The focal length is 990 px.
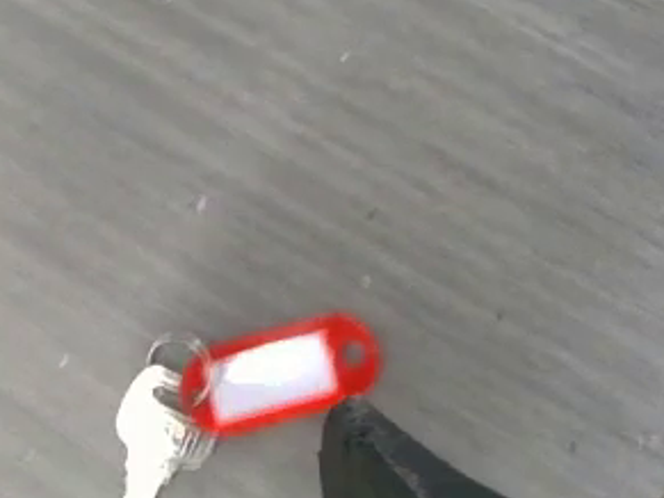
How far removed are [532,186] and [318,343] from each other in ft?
0.204

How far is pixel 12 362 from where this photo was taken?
0.246m

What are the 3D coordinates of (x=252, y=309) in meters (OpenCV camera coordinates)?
(-0.020, 0.015, 0.244)

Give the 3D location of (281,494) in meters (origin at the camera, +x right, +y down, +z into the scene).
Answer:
(-0.013, 0.060, 0.240)

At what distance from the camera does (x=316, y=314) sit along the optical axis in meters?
0.244

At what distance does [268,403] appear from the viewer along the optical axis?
23.8 centimetres

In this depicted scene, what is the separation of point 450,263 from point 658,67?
0.065m

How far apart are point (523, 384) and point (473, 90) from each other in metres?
0.071

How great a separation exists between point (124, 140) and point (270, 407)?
0.077m

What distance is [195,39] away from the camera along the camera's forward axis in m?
0.250

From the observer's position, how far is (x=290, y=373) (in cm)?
23.8

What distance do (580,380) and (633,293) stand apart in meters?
0.023

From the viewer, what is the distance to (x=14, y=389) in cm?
24.5

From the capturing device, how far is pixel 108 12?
0.827 feet

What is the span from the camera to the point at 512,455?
239 mm

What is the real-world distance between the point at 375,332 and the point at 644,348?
0.199 ft

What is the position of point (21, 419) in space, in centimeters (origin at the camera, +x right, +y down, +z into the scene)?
(-8.0, 4.4, 24.5)

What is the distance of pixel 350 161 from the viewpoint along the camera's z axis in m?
0.246
